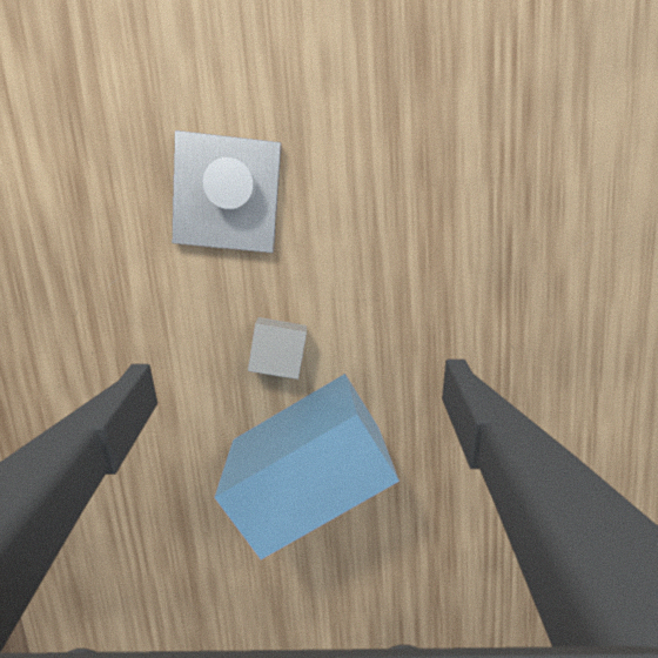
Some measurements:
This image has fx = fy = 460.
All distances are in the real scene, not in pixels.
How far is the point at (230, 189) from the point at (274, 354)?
~0.111 m
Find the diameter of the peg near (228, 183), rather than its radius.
~0.031 m
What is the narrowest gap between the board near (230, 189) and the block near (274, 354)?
~0.047 m
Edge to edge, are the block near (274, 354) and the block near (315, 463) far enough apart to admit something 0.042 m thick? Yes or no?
no
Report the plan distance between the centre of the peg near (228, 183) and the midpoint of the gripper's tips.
~0.084 m
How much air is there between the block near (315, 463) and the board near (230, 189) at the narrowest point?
~0.104 m
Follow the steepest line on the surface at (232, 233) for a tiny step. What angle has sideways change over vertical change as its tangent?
~90°
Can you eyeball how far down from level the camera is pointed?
~77°
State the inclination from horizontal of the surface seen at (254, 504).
~0°
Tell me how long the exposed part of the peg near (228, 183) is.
~0.018 m
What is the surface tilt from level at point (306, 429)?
~90°
